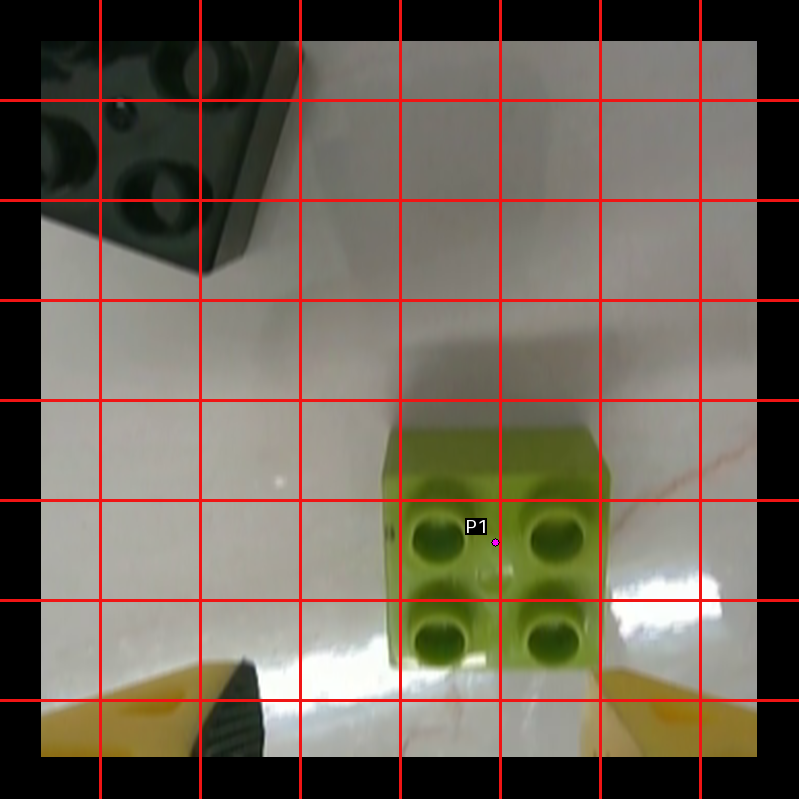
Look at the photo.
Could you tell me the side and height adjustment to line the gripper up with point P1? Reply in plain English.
The sideways and vertical offset from the gripper's axis to point P1 is 11 millimeters to the right and 5 millimeters up.

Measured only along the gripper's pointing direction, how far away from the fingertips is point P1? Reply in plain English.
Counting only the direction the gripper points, point P1 is ahead of the jaw tips by 25 millimeters.

